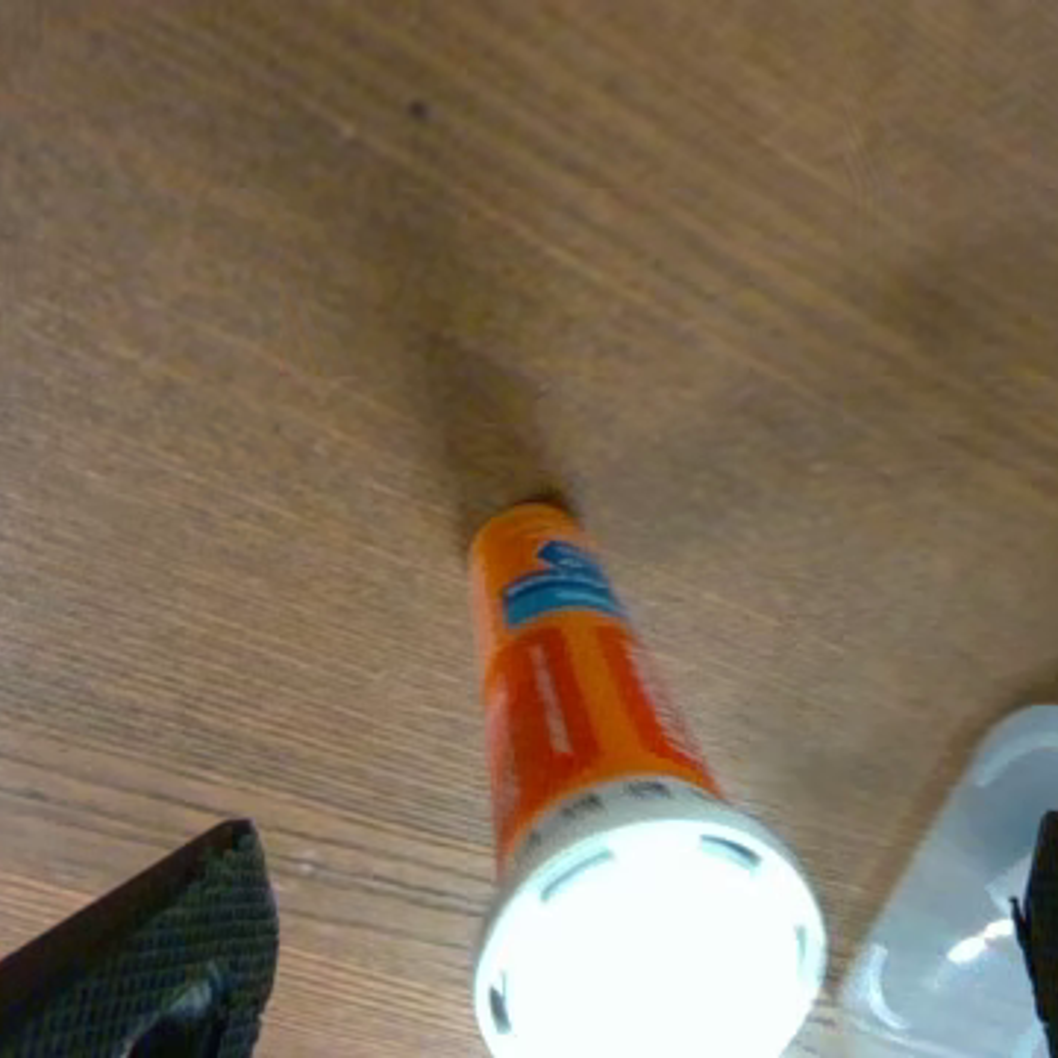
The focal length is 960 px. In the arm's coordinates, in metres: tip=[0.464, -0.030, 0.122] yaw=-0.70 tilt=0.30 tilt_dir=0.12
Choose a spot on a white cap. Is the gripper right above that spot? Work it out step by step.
White cap: at (650, 953)
Spot straight below the gripper: (648, 868)
Gap right in the image ~ -0.002 m
Gap up in the image ~ -0.004 m
Image right, in the arm's axes = (cos(yaw), sin(yaw)) = (cos(-0.70), sin(-0.70)) = (0.765, -0.644)
Image up, in the arm's axes = (-sin(yaw), cos(yaw)) = (0.644, 0.765)
Move = gap right * image right + gap up * image up = -0.002 * (0.765, -0.644) + (-0.004) * (0.644, 0.765) = (-0.004, -0.002) m
New position = tip + move = (0.464, -0.030) + (-0.004, -0.002) = (0.460, -0.032) m
Length of the move = sqrt((-0.004)**2 + (-0.002)**2) = 0.004 m
Lined up (within 0.02 m)? 0.004 < 0.02, so yes
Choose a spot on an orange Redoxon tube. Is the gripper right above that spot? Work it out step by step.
Orange Redoxon tube: at (586, 730)
Spot straight below the gripper: (648, 868)
Gap right in the image ~ -0.004 m
Gap up in the image ~ 0.008 m
Image right, in the arm's axes = (cos(yaw), sin(yaw)) = (cos(-0.70), sin(-0.70)) = (0.765, -0.644)
Image up, in the arm's axes = (-sin(yaw), cos(yaw)) = (0.644, 0.765)
Move = gap right * image right + gap up * image up = -0.004 * (0.765, -0.644) + 0.008 * (0.644, 0.765) = (0.002, 0.009) m
New position = tip + move = (0.464, -0.030) + (0.002, 0.009) = (0.466, -0.021) m
Length of the move = sqrt(0.002**2 + 0.009**2) = 0.009 m
Lined up (within 0.02 m)? 0.009 < 0.02, so yes
